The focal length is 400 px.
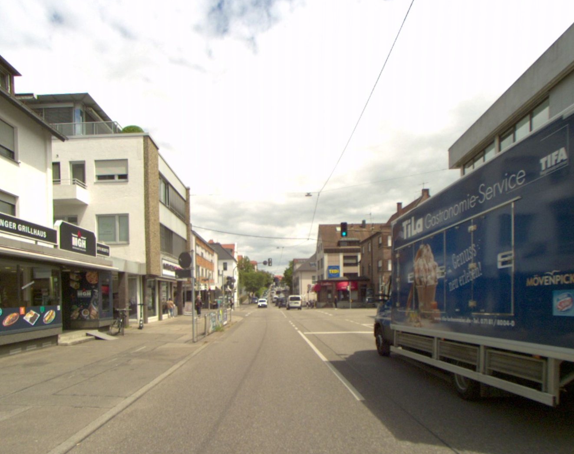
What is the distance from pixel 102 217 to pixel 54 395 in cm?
1786

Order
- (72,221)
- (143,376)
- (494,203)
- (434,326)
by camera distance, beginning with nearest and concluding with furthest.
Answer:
(494,203), (434,326), (143,376), (72,221)

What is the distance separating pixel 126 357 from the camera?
1045 centimetres

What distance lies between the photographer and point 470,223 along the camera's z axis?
18.5 ft

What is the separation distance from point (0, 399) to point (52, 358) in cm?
487

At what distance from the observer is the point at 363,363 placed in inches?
375

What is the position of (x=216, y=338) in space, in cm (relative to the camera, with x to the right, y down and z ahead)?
(-299, 461, 1566)

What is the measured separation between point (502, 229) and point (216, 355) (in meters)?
8.61

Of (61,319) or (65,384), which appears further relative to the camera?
(61,319)

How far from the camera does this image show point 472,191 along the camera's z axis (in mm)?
5709

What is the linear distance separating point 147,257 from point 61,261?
9.77 metres

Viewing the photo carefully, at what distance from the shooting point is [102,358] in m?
10.1

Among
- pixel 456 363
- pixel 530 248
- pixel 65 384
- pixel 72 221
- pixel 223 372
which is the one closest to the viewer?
pixel 530 248

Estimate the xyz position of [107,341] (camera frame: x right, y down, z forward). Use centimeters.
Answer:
(-682, 427, 1384)

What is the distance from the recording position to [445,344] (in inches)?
237

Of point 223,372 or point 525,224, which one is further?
point 223,372

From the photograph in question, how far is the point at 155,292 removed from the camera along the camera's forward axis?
25364mm

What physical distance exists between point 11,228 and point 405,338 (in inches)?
404

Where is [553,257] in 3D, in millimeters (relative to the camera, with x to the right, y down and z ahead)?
(2510, 331, 4035)

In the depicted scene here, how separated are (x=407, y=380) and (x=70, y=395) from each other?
6272 mm

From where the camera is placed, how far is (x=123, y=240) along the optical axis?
73.0 ft

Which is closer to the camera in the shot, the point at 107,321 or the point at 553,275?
the point at 553,275

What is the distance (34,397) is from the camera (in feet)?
19.6
